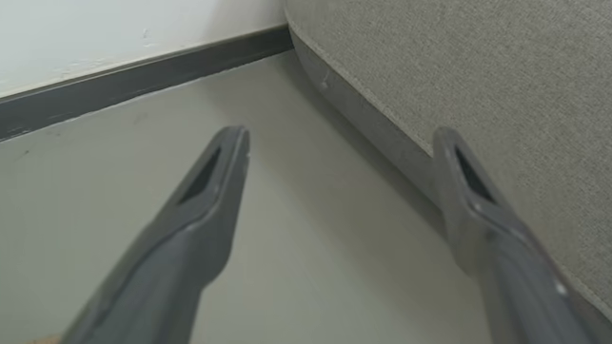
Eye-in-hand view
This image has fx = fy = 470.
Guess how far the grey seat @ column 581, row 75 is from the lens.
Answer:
30.5 centimetres.
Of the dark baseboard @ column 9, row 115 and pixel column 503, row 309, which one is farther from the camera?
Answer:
The dark baseboard @ column 9, row 115.
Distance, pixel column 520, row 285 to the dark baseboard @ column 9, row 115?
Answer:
48.6 centimetres.
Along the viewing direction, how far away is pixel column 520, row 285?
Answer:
8.0 centimetres.
